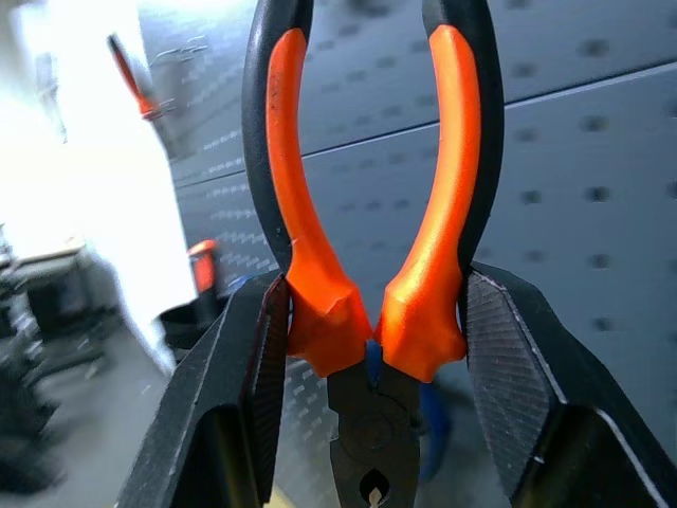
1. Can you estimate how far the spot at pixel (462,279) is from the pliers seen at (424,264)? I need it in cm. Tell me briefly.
1.0 centimeters or so.
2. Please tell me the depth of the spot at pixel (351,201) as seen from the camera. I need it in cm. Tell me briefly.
Around 30.0 centimeters.
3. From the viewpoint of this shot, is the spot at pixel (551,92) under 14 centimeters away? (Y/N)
N
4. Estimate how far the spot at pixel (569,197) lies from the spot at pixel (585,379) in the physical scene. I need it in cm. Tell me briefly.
Roughly 14.7 centimeters.
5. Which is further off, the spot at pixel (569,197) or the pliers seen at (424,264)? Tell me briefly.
Looks like the spot at pixel (569,197).
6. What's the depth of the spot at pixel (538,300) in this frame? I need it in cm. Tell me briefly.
It's 7.3 centimeters away.
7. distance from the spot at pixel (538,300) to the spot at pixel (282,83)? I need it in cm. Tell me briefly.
Best guess: 6.3 centimeters.
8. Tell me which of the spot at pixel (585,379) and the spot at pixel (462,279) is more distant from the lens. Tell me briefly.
The spot at pixel (462,279) is further.
